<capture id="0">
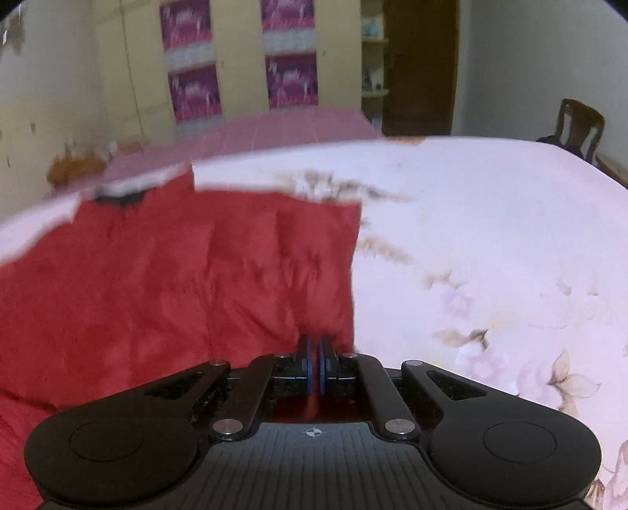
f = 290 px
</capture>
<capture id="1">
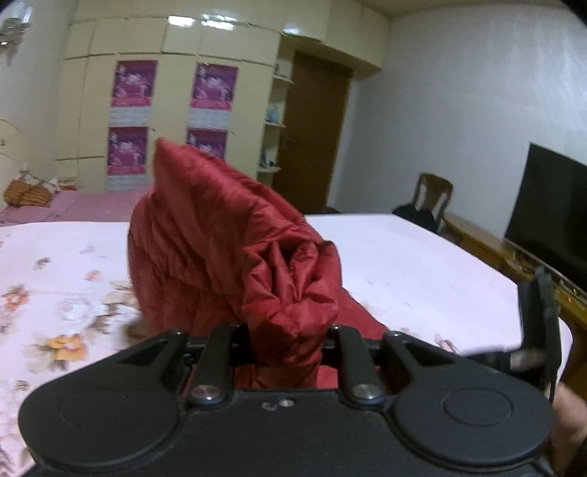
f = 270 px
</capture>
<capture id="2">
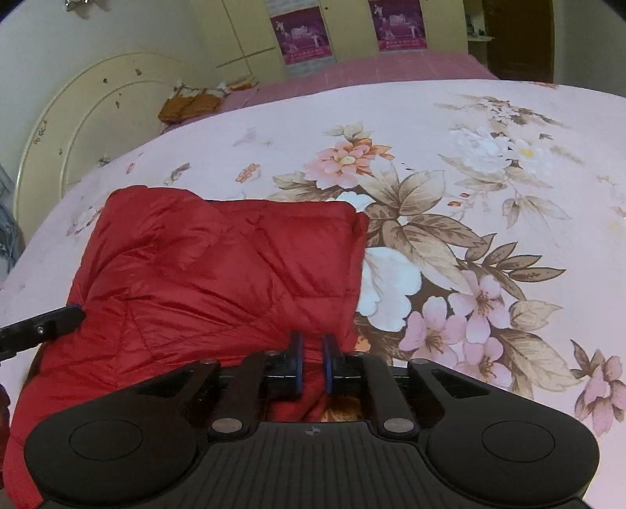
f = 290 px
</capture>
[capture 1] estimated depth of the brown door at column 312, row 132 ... 3.0 m
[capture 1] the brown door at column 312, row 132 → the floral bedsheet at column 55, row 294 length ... 3.1 m
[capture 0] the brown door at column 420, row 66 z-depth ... 2.1 m
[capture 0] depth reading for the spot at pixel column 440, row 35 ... 1.9 m
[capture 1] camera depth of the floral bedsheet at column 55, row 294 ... 0.3 m
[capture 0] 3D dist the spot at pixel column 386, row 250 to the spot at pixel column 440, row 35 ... 2.9 m
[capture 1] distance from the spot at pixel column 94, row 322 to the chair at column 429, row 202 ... 2.5 m
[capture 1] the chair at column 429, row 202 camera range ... 2.2 m
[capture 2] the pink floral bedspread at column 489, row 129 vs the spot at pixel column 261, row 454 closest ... the spot at pixel column 261, row 454
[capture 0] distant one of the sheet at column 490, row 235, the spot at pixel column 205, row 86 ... the spot at pixel column 205, row 86
